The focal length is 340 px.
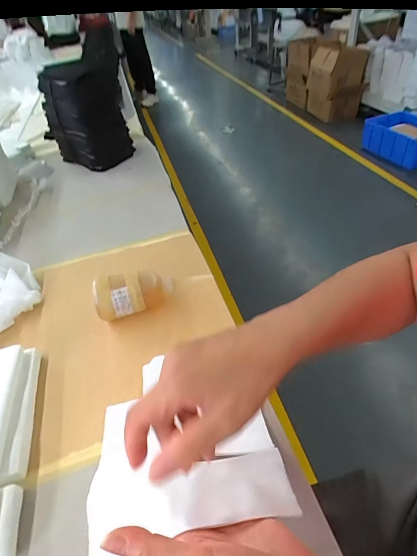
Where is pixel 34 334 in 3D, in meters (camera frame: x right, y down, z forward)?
(-0.264, 0.085, 0.507)

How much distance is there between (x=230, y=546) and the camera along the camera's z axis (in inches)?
8.58

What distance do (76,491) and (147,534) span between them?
166mm

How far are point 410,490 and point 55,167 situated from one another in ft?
3.318

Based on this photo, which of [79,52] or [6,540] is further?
[79,52]

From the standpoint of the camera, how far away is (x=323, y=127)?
8.403 ft

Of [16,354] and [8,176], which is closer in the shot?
[16,354]

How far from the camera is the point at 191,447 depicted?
0.709 ft

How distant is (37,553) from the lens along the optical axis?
30.9 cm

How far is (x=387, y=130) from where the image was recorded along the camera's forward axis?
6.913ft

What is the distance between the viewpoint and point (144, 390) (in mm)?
418

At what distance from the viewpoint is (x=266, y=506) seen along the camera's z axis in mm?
276

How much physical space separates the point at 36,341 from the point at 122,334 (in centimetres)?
13.2

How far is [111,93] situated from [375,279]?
78.7 centimetres

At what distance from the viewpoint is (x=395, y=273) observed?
0.339 m

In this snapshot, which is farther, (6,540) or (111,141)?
(111,141)

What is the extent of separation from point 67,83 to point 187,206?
56.21 inches

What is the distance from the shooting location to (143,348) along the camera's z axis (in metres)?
0.464

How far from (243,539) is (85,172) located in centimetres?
86.3

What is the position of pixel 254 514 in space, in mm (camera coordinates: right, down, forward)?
(37, 189, 268)

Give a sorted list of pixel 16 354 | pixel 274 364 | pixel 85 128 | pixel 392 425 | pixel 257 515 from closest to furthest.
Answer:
pixel 274 364 < pixel 257 515 < pixel 16 354 < pixel 85 128 < pixel 392 425

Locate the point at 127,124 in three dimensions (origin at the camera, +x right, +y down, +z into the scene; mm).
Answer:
(-225, -427, 935)

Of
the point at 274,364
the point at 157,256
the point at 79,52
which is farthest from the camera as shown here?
the point at 79,52
